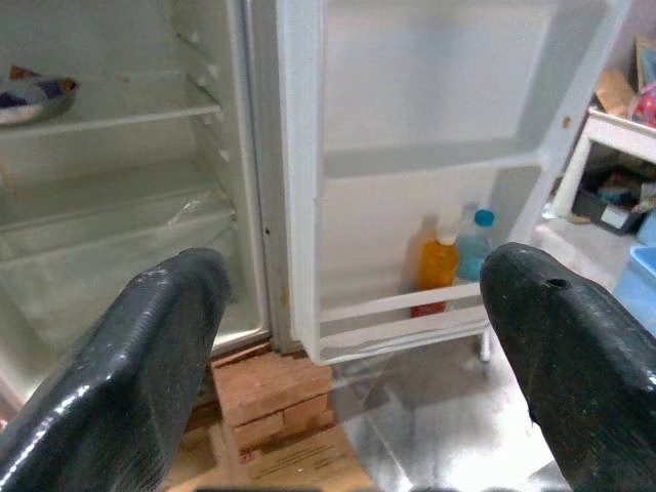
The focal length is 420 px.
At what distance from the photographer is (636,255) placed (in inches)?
44.34

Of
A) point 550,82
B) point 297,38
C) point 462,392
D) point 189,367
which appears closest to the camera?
point 189,367

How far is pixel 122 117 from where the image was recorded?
567mm

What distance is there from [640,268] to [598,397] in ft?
4.29

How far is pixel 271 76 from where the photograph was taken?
18.40 inches

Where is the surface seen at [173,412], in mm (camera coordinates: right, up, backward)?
(-27, -29, -72)

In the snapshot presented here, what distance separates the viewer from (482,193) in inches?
26.45

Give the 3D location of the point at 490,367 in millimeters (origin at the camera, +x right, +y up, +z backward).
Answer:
(395, -295, -1014)

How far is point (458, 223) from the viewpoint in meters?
0.69

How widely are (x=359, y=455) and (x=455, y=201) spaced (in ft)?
1.80

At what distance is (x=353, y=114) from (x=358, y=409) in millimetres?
665

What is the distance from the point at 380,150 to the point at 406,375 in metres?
0.63

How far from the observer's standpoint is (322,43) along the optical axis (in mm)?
394

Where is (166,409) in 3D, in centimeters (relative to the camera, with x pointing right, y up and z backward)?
(-2.7, -2.7, -6.8)

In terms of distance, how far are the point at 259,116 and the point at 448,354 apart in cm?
78.5

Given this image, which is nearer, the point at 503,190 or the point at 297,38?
the point at 297,38

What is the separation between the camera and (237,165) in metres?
0.59

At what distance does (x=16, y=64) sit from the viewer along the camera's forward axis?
26.69 inches

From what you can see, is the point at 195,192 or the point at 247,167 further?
the point at 195,192

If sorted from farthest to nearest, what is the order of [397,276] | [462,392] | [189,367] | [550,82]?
[462,392] > [397,276] > [550,82] > [189,367]

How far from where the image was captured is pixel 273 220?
0.60m

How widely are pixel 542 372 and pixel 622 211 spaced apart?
1.68m

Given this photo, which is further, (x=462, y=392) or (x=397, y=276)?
(x=462, y=392)
